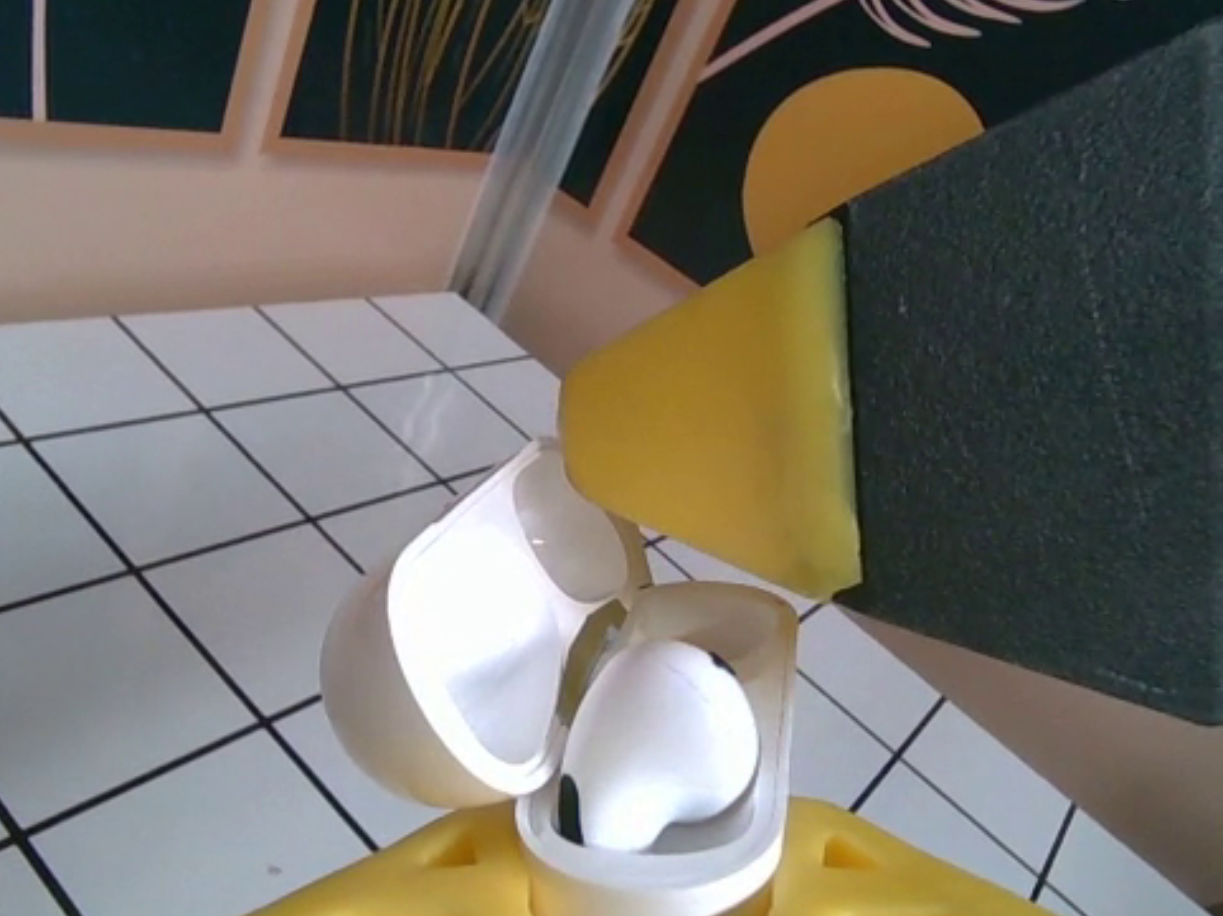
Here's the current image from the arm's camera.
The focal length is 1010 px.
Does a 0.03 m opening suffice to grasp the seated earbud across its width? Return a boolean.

true

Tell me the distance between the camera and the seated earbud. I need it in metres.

~0.077 m

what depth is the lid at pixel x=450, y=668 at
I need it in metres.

~0.081 m

